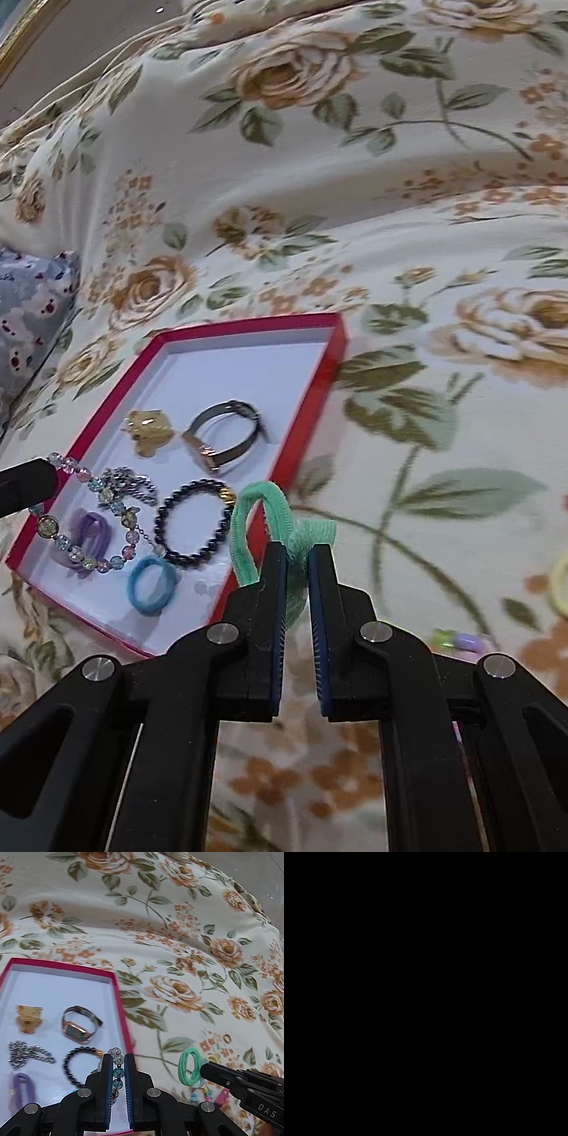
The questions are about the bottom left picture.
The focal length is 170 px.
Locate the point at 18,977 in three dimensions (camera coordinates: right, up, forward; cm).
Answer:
(-22.4, 3.7, 26.2)

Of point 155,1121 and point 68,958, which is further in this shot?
point 68,958

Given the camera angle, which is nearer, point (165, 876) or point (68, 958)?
point (68, 958)

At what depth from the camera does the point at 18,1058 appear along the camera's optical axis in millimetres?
166

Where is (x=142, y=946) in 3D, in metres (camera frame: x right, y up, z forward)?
(0.004, 0.134, 0.486)

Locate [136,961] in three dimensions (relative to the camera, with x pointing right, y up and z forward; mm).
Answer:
(-12, 83, 447)

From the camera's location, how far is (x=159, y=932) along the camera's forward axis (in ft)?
1.871

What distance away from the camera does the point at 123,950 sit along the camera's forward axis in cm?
45.4

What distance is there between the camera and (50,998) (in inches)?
10.46

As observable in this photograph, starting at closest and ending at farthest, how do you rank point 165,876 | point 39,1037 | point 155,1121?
1. point 155,1121
2. point 39,1037
3. point 165,876

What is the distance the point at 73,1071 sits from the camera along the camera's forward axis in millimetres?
197

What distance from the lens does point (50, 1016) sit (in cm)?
24.2

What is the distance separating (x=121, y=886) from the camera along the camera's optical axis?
17.76 inches

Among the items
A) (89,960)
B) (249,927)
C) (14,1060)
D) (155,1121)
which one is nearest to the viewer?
(155,1121)

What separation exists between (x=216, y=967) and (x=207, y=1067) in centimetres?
53.5

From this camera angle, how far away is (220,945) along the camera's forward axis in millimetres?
649

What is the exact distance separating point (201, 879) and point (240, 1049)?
589mm

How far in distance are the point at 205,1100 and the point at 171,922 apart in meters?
0.524

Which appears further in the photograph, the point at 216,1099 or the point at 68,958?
the point at 68,958

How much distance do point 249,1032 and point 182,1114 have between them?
0.493 meters

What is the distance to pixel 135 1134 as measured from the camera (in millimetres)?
166

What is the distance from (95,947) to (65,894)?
185 millimetres

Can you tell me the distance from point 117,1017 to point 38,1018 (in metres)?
0.132
